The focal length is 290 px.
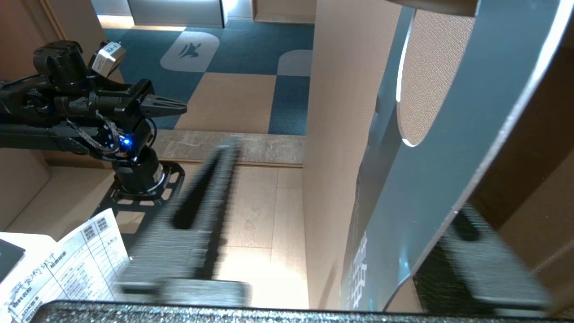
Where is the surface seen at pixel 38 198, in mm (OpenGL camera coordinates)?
(-1076, -153, -1248)

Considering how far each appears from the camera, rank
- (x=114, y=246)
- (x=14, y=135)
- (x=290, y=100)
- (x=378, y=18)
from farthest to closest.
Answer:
(x=290, y=100), (x=14, y=135), (x=114, y=246), (x=378, y=18)

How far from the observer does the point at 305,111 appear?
166.9 cm

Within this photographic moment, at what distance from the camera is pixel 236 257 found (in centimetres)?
107.3

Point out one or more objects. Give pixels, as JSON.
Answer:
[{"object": "sign", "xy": [449, 156]}]

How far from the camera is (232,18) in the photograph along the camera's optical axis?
2780mm

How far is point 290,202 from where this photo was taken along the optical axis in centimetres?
123.1

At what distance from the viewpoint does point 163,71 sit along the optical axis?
207.7cm

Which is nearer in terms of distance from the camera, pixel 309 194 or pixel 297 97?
pixel 309 194

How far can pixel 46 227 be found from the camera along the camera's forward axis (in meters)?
1.132

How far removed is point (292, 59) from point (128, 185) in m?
1.788

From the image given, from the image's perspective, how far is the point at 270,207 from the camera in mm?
1219

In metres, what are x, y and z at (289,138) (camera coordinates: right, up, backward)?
(0.010, 0.126, -1.505)

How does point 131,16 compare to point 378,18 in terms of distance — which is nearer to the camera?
point 378,18

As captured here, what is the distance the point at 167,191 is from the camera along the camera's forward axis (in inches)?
24.62

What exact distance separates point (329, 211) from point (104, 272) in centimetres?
36.8

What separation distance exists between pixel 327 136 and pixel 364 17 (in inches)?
11.95

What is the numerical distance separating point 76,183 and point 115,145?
42.49 inches
